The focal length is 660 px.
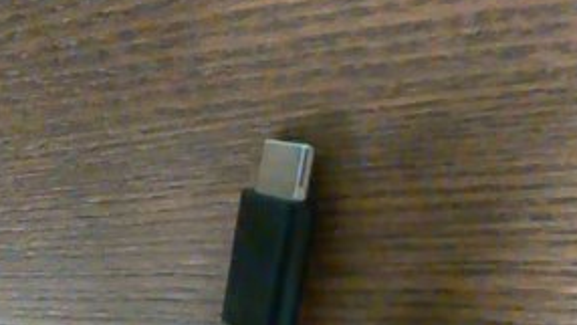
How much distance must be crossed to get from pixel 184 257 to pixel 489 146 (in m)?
0.048

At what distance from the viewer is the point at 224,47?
95 millimetres

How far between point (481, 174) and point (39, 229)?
0.248 feet

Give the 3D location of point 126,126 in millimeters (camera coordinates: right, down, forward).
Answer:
(-26, -6, 104)

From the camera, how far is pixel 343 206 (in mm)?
91

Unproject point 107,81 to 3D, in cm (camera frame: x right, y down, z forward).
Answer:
(-2.9, -1.3, 10.4)

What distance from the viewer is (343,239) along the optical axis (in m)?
0.092

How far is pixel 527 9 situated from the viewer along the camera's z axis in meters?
0.080

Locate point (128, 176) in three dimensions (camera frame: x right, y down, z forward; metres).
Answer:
(-0.026, 0.002, 0.105)

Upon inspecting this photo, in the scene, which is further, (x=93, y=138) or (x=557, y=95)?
(x=93, y=138)

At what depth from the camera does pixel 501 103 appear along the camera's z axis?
82 mm

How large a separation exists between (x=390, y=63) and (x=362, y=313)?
3.4 centimetres

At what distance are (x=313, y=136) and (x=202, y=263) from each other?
27 mm

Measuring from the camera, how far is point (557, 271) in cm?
8.1

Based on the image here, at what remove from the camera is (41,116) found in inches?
4.33

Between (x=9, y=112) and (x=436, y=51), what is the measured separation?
73 mm

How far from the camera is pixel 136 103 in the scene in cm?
10.2

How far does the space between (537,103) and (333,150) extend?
0.084 feet

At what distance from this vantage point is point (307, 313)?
9.5cm

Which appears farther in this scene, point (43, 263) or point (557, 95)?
point (43, 263)
